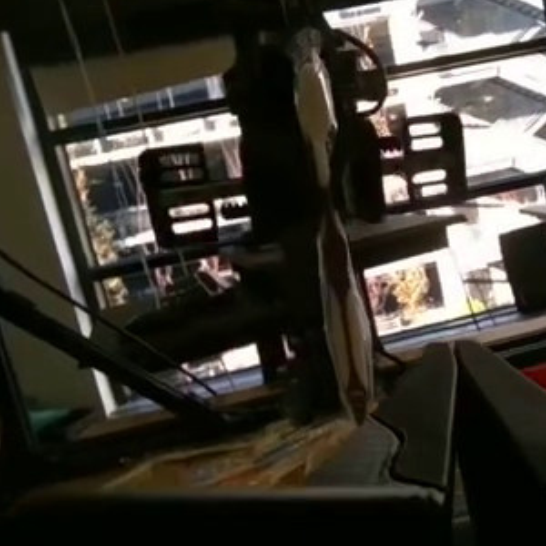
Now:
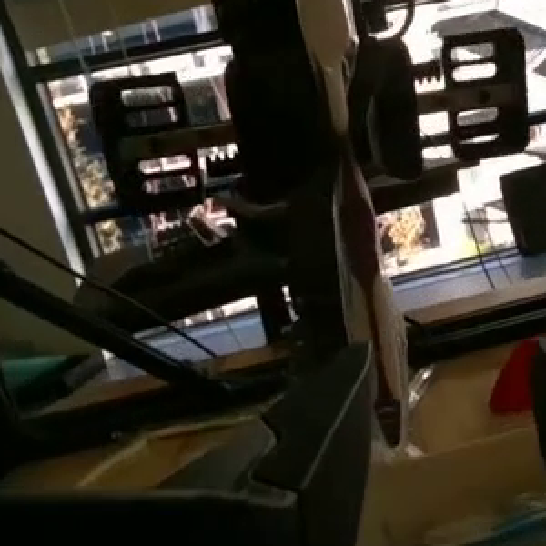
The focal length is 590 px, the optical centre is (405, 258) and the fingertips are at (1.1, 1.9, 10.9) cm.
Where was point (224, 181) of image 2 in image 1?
[235, 223]
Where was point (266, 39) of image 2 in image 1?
[267, 119]
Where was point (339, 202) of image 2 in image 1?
[322, 238]
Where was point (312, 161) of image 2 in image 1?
[301, 207]
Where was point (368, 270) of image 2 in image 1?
[342, 285]
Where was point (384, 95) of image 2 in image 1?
[357, 161]
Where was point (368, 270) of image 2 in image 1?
[342, 285]
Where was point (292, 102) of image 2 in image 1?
[283, 166]
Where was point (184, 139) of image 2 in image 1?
[205, 191]
